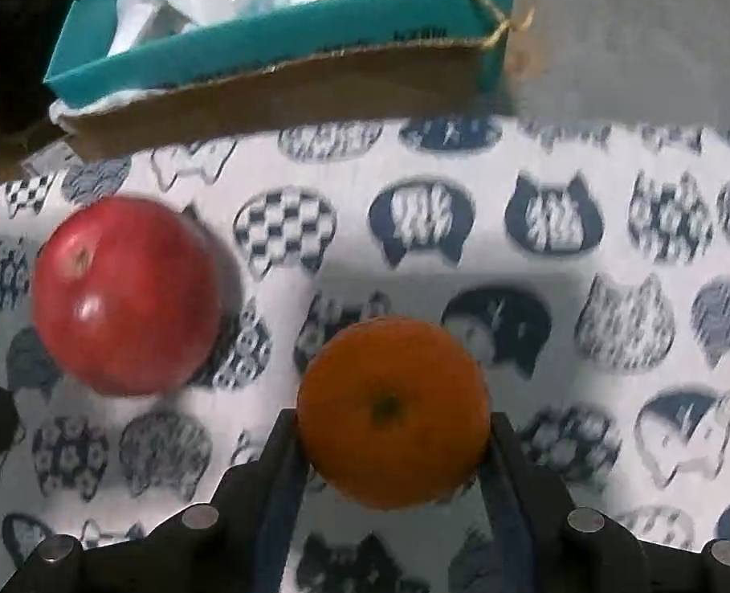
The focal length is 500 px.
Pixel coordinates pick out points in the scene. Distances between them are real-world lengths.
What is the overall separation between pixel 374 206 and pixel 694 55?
0.908 meters

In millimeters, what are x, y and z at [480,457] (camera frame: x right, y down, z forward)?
(25, 35, 102)

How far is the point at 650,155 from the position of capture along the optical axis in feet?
0.575

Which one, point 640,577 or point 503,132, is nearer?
point 640,577

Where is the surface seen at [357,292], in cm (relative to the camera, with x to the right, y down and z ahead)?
(-0.3, -0.2, 18.5)

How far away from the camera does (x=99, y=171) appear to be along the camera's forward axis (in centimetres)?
20.7

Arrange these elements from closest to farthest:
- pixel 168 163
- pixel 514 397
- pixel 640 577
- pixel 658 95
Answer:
pixel 640 577 → pixel 514 397 → pixel 168 163 → pixel 658 95

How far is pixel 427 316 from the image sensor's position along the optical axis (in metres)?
0.181

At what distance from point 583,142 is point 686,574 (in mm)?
165

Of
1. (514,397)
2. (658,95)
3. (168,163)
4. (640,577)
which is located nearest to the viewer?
(640,577)

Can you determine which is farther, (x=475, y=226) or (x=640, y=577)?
(x=475, y=226)

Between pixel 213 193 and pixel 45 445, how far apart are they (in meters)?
0.137

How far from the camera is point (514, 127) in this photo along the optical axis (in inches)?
7.34

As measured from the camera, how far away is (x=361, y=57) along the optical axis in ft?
1.062

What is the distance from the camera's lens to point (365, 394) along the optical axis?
0.099 m

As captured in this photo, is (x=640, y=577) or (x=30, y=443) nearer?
(x=640, y=577)

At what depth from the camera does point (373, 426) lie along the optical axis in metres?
0.096

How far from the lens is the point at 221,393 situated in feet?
0.612

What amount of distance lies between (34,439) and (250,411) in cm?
11.0

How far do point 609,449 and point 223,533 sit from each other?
143 mm

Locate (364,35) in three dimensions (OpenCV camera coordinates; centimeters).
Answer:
(-0.2, -17.7, 30.5)

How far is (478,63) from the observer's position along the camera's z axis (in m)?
0.338

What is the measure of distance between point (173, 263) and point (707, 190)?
20.9 cm
